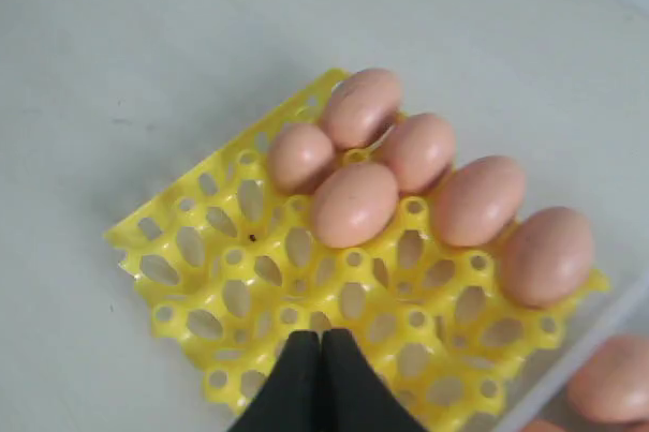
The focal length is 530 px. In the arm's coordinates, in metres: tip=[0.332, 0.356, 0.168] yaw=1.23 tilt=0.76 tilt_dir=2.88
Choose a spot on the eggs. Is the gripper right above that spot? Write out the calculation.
Eggs: at (355, 204)
Spot straight below the gripper: (331, 419)
Offset right in the picture ≈ 0.014 m
Offset up in the picture ≈ 0.103 m
Picture right, in the arm's axes = (cos(yaw), sin(yaw)) = (cos(1.23), sin(1.23)) = (0.334, 0.942)
Picture up, in the arm's axes = (-sin(yaw), cos(yaw)) = (-0.942, 0.334)
Move = offset right × picture right + offset up × picture up = 0.014 × (0.334, 0.942) + 0.103 × (-0.942, 0.334) = (-0.092, 0.048) m
Target = tip + move = (0.332, 0.356) + (-0.092, 0.048) = (0.240, 0.404) m
Length of the move = √((-0.092)² + 0.048²) = 0.104 m
Lined up (within 0.02 m)? 0.104 ≥ 0.02, so no
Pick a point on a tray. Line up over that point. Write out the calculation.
Tray: at (219, 297)
Spot straight below the gripper: (331, 419)
Offset right in the picture ≈ -0.060 m
Offset up in the picture ≈ 0.059 m
Picture right, in the arm's axes = (cos(yaw), sin(yaw)) = (cos(1.23), sin(1.23)) = (0.334, 0.942)
Picture up, in the arm's axes = (-sin(yaw), cos(yaw)) = (-0.942, 0.334)
Move = offset right × picture right + offset up × picture up = -0.060 × (0.334, 0.942) + 0.059 × (-0.942, 0.334) = (-0.076, -0.037) m
Target = tip + move = (0.332, 0.356) + (-0.076, -0.037) = (0.256, 0.319) m
Length of the move = √((-0.076)² + (-0.037)²) = 0.085 m
Lined up before the move (within 0.02 m)? 0.085 ≥ 0.02, so no
